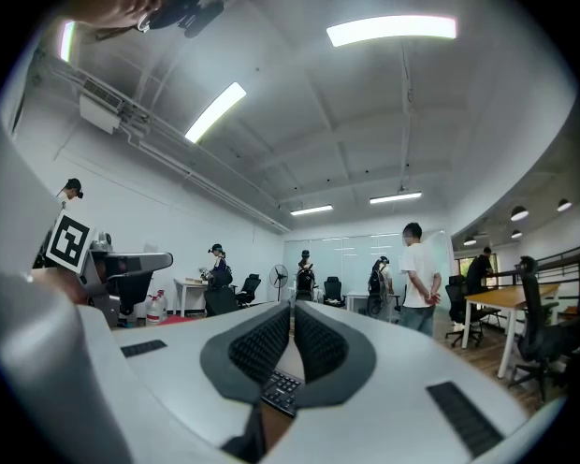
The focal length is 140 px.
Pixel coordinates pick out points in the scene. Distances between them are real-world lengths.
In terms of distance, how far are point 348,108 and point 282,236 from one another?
458.8 cm

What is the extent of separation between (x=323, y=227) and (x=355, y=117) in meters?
3.37

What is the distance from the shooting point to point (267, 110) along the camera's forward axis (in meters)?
2.11

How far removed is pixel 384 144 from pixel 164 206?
479.4 cm

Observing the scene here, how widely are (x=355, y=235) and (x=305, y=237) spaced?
1746 millimetres

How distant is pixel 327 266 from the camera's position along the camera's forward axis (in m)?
4.26

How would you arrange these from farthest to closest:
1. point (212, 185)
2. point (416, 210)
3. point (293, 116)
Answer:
point (416, 210) → point (212, 185) → point (293, 116)

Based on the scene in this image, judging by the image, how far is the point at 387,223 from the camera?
3.67 m

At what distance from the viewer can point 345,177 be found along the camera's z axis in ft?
11.72

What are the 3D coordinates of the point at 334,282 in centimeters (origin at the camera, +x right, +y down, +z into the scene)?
(125.8, 144.9, 378.1)

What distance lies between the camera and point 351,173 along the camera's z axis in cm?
346.0

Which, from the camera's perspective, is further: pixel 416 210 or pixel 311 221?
pixel 311 221

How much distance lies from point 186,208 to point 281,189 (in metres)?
2.85

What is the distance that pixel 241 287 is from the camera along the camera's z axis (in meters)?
3.81

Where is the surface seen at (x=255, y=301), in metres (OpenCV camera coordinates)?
(-1.094, 2.222, 4.187)

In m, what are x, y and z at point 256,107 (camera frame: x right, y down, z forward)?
(-0.605, -2.245, 2.030)

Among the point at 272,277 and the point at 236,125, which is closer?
the point at 236,125

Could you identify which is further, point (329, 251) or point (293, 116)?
point (329, 251)

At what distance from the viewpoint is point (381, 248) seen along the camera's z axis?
3.58 m

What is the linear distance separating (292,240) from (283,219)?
968mm

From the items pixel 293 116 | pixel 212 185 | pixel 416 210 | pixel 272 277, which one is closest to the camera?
pixel 293 116

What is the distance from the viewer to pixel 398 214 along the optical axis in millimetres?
3561

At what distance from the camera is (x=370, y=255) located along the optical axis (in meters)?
3.67
